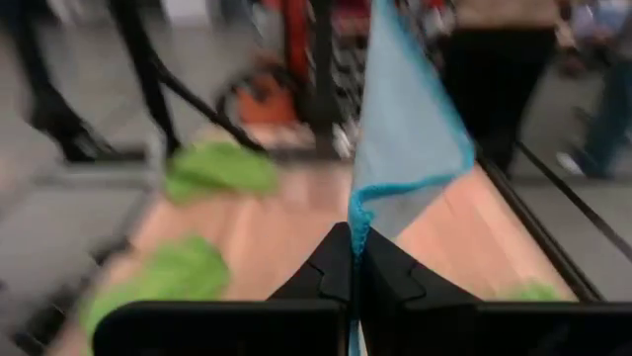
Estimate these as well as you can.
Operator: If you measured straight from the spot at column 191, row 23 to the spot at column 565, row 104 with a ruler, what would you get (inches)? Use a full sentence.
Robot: The estimated distance from the spot at column 565, row 104 to the spot at column 191, row 23 is 195.8 inches.
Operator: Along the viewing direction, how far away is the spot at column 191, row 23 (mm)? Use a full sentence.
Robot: Seen from the camera, the spot at column 191, row 23 lies at a depth of 4887 millimeters.
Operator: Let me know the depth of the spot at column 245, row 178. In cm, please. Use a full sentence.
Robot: Looking through the camera, the spot at column 245, row 178 is about 67.5 centimeters away.
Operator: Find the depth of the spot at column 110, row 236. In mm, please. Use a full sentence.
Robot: In this image, the depth of the spot at column 110, row 236 is roughly 583 millimeters.
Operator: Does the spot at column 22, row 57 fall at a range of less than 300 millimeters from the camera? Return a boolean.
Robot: false
